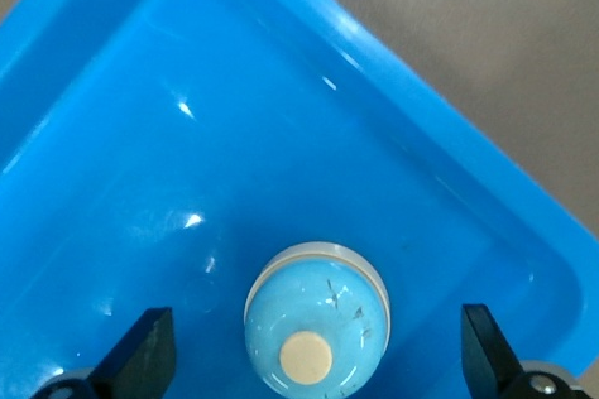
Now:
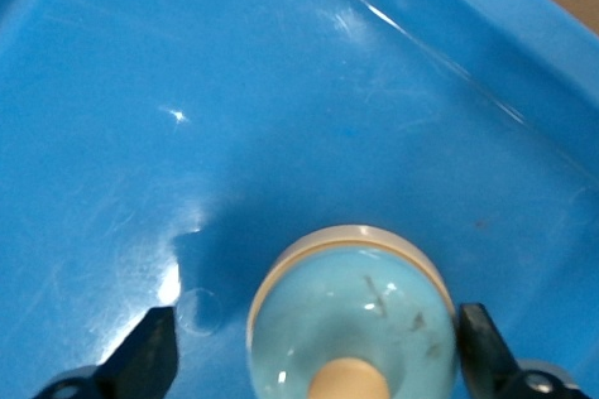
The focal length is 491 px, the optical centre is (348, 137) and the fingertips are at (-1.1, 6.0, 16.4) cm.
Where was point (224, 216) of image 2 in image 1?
[232, 228]
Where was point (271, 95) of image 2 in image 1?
[268, 146]
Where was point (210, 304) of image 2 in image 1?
[210, 290]
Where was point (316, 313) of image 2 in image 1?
[291, 302]
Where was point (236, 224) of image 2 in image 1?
[240, 234]
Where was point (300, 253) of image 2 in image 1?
[285, 259]
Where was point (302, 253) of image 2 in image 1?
[286, 260]
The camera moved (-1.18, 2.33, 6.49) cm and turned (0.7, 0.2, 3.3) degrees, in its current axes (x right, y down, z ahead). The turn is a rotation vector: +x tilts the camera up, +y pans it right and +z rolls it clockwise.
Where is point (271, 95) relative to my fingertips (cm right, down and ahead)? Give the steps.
Same point in image 1: (268, 146)
Lens distortion: small
With the camera's turn undone = (268, 146) rotated by (-0.7, -0.2, -3.3) degrees = (267, 157)
Disparity in y = 157 − 95 = 62 px
Pixels from centre = 157 − 137 = 20 px
Depth = (focal length × move down − pixels from centre × move ahead) ÷ disparity = (491 × 2.33 − 20 × 6.49) ÷ 62 = (1144.03 − 129.8) ÷ 62 = 1014.23 ÷ 62 = 16.4 cm
Right of the camera = (x − centre x) × depth ÷ focal length = (271 − 348) × 16.4 ÷ 491 = -2.6 cm
Down from the camera = (y − centre y) × depth ÷ focal length = (95 − 137) × 16.4 ÷ 491 = -1.4 cm
From the fingertips = (right, down, depth) − fingertips = (-2.6, -1.4, 16.4) − (-1.1, 6.0, 16.4) = (-1.5, -7.4, 0.0) cm
If I closed now, would that point be between the fingertips? no
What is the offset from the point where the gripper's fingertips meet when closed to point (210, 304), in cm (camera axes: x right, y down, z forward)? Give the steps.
Same point in image 1: (210, 290)
Lens distortion: small, but the shift is too small to rely on once the turn is undone
Depth ≈ 16.3 cm
Right of the camera = (x − centre x) × depth ÷ focal length = (210 − 348) × 16.3 ÷ 491 = -4.6 cm
Down from the camera = (y − centre y) × depth ÷ focal length = (304 − 137) × 16.3 ÷ 491 = 5.5 cm
From the fingertips = (right, down, depth) − fingertips = (-4.6, 5.5, 16.3) − (-1.1, 6.0, 16.4) = (-3.5, -0.5, -0.1) cm
If I closed now, would that point be between the fingertips? maybe
